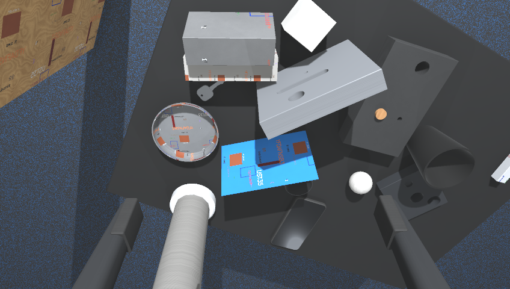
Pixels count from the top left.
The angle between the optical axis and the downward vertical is 31°.
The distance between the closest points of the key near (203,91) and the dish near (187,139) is 1.1 centimeters.
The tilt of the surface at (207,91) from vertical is 89°.
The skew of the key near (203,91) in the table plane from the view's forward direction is 58°.
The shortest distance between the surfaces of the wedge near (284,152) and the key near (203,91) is 9.3 centimeters.
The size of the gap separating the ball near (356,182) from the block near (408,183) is 2.3 centimeters.
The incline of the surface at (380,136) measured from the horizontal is 0°.
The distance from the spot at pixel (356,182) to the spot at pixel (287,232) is 19.6 centimeters.
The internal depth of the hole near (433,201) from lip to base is 1.9 centimeters.
